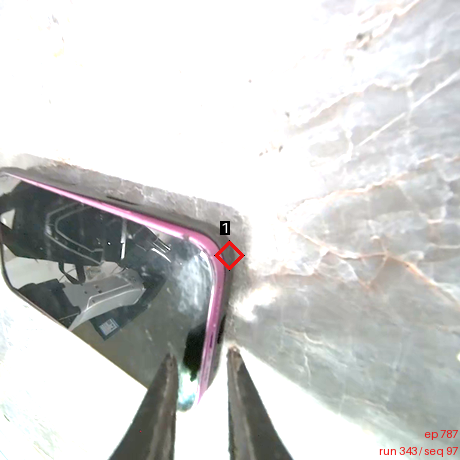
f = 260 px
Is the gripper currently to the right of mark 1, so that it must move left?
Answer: no
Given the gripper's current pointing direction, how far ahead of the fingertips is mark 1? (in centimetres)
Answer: roughly 1.9 cm
